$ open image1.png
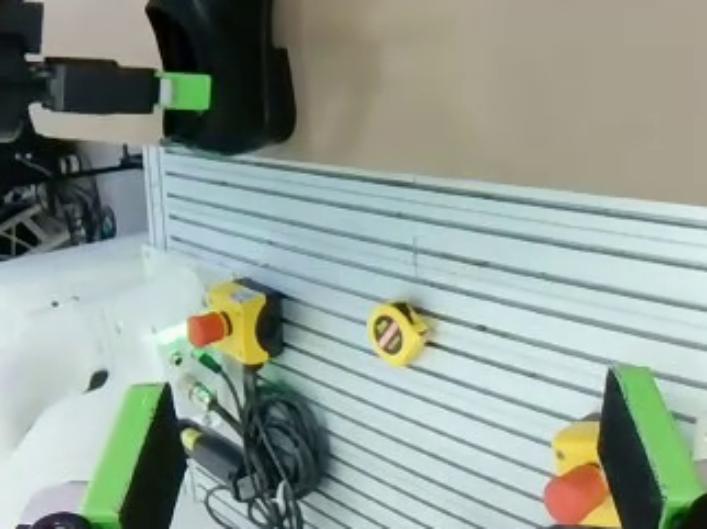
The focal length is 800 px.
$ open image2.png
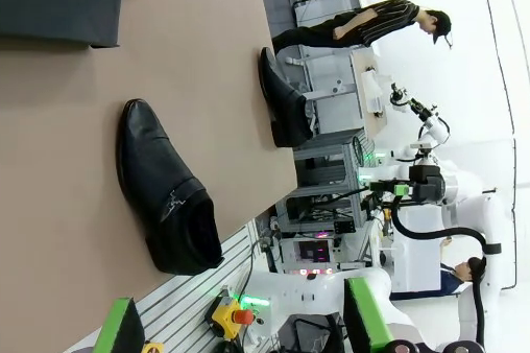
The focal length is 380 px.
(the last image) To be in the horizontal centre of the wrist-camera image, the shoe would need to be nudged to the right.
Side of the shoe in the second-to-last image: left.
